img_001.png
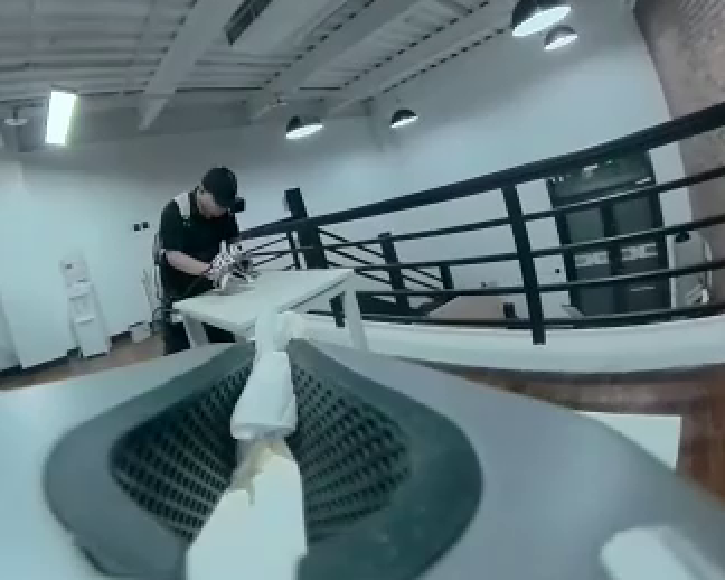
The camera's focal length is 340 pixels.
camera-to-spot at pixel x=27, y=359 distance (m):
2.77
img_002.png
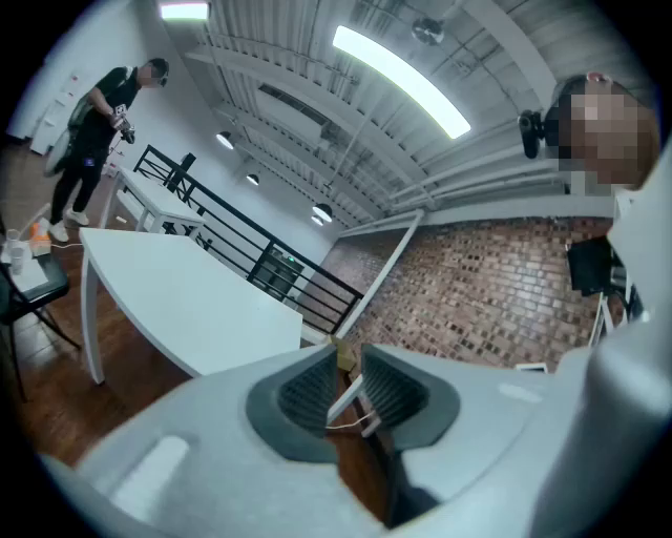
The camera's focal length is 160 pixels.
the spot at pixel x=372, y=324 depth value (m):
1.84
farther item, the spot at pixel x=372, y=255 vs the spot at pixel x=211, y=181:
spot at pixel x=211, y=181
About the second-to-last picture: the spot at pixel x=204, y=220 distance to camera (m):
1.58
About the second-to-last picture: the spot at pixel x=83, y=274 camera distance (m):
3.03
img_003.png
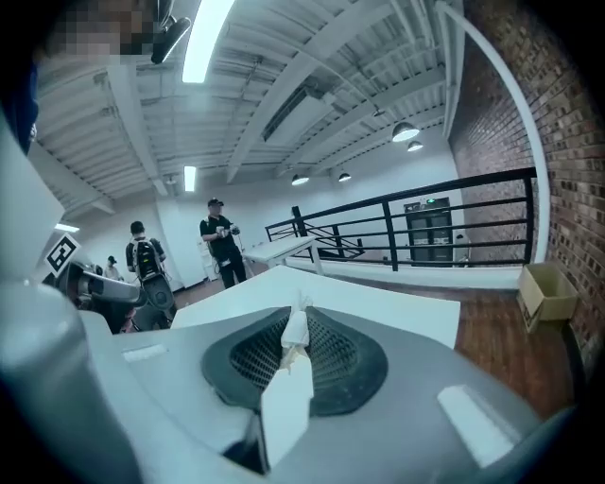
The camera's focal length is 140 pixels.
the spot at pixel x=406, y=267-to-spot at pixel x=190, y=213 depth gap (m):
1.88
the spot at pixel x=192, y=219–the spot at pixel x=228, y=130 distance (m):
2.50
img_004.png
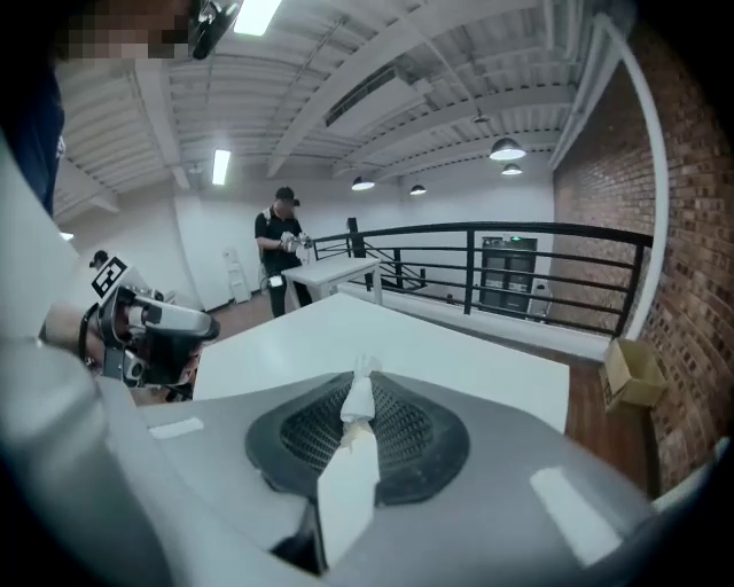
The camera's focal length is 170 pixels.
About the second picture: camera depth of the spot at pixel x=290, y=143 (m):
2.88
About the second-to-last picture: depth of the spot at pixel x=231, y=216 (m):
3.88
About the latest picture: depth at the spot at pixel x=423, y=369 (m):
0.31
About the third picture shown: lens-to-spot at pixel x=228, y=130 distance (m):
1.98
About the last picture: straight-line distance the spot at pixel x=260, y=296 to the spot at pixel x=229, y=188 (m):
2.44
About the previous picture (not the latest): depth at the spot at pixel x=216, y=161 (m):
2.88
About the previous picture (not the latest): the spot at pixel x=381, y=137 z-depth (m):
3.29
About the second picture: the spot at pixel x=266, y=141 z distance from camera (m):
3.44
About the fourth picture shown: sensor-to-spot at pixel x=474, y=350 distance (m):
0.32
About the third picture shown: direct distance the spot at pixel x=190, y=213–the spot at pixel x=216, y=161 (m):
1.53
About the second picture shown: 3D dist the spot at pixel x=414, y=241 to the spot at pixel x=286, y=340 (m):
2.10
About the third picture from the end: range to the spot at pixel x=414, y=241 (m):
2.11
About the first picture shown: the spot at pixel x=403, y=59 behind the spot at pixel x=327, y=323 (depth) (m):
1.56
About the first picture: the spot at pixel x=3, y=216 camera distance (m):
2.30
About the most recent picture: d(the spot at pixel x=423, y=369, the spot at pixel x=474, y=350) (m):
0.12
